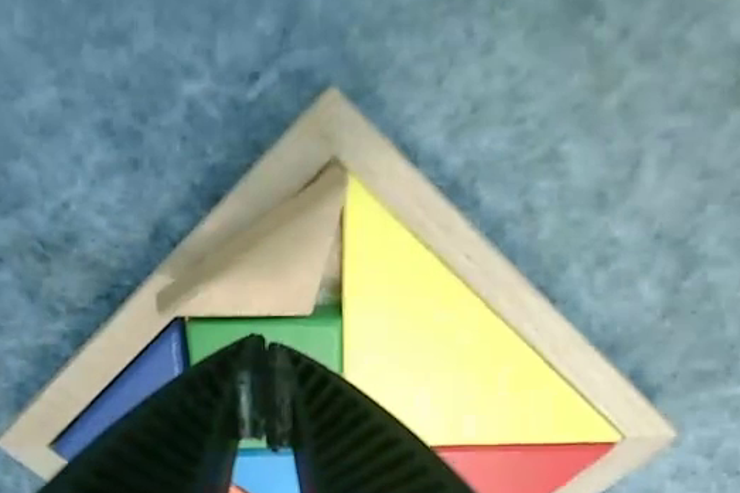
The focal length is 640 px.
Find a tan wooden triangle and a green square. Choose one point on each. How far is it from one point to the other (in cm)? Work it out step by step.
Tan wooden triangle: at (273, 258), depth ≈ 14.1 cm
Green square: at (302, 335), depth ≈ 14.6 cm
Difference across the image ≈ 1.9 cm
Depth difference = 14.6 − 14.1 = 0.5 cm
Straight-line distance = √(difference across the image² + depth difference²) = √(1.9² + 0.5²) = 2.0 cm
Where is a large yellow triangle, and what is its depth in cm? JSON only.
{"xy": [422, 323], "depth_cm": 14.5}
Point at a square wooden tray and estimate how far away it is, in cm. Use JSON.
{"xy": [493, 271], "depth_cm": 14.1}
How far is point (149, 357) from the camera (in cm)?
15.0
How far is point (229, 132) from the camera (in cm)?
13.9
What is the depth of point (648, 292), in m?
0.152
